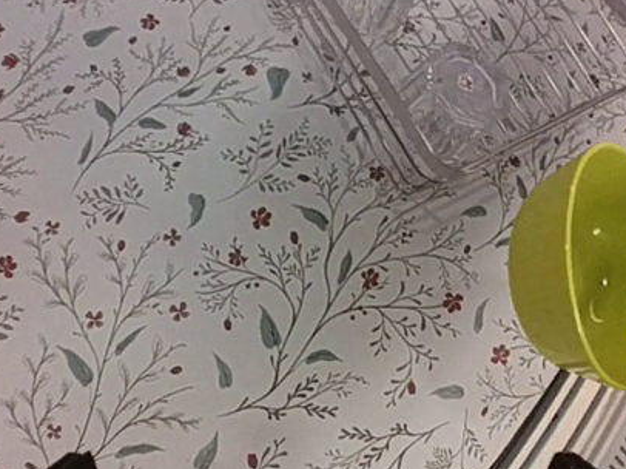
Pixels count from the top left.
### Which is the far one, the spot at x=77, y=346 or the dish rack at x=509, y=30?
dish rack at x=509, y=30

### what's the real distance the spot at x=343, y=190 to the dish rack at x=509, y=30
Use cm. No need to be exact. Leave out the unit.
28

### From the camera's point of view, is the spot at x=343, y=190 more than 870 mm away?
No

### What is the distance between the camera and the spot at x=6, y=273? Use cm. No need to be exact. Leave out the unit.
34

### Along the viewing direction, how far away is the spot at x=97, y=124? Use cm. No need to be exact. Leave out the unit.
38

